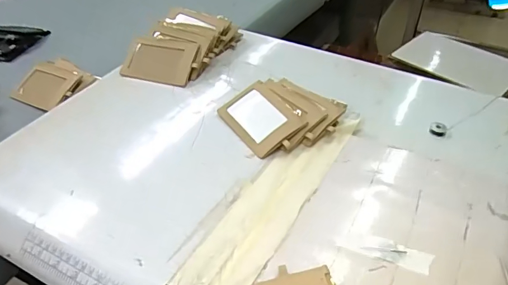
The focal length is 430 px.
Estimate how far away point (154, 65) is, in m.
0.646
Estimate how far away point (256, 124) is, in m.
0.547
